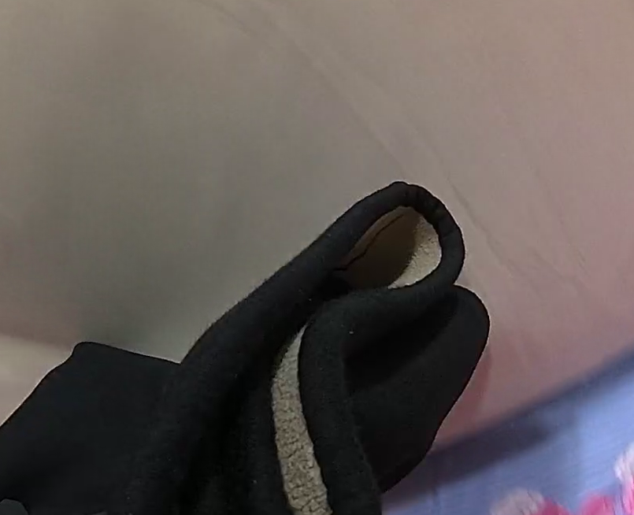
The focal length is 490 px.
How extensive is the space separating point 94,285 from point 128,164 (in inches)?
3.36

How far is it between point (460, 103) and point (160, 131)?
139 mm

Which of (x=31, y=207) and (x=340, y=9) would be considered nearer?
(x=340, y=9)

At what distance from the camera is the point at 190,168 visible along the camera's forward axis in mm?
231

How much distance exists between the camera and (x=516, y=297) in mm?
245

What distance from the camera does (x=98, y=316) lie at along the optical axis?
282 millimetres

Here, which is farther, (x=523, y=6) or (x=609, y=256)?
(x=609, y=256)

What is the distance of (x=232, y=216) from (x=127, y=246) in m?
0.066

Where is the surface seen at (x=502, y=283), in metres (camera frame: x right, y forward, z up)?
(0.097, 0.240, -0.010)

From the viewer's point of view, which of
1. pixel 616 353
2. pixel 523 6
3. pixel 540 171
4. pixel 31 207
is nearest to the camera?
pixel 523 6

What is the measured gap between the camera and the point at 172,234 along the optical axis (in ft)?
0.817

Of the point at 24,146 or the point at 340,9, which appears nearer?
the point at 340,9

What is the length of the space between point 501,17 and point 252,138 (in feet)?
0.420

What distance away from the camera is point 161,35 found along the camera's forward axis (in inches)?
7.83

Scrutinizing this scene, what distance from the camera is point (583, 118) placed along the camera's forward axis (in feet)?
0.650

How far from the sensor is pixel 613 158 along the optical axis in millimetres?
206

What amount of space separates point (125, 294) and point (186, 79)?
134 mm

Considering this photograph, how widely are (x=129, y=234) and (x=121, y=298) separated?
4.6 centimetres

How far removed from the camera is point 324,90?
207 millimetres

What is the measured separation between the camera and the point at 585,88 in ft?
0.627

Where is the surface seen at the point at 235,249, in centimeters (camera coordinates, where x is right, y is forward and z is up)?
(-4.1, 24.8, 0.4)

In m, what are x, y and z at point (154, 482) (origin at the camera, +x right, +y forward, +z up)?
(-0.025, 0.066, -0.034)

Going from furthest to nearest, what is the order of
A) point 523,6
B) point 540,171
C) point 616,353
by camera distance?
point 616,353 → point 540,171 → point 523,6
